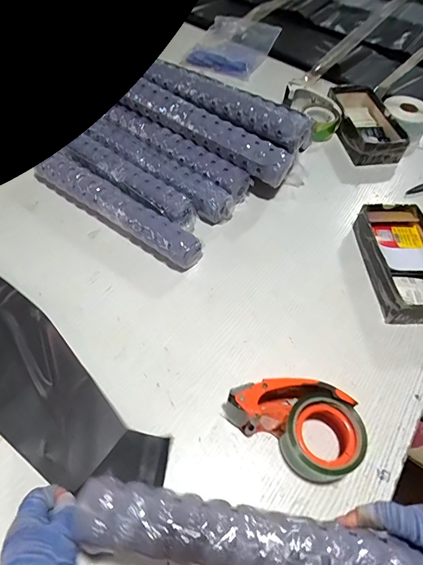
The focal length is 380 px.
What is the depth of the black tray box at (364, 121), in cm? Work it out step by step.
Edges: (344, 85), (389, 164)
Real size: about 20.5 cm
Size in the image = sqrt((389 - 344)^2 + (164 - 85)^2) = 91 px
Distance from the camera = focal length * real size / size in the image = 380 * 20.5 / 91 = 85.6 cm
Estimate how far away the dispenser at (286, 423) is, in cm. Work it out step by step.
Edges: (241, 385), (354, 470)
Real size: about 17.7 cm
Size in the image = sqrt((354 - 241)^2 + (470 - 385)^2) = 141 px
Distance from the camera = focal length * real size / size in the image = 380 * 17.7 / 141 = 47.7 cm
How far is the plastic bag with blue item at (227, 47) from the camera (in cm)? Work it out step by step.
Edges: (184, 61), (281, 28)
Real size: about 28.6 cm
Size in the image = sqrt((281 - 184)^2 + (61 - 28)^2) = 102 px
Distance from the camera = focal length * real size / size in the image = 380 * 28.6 / 102 = 106.5 cm
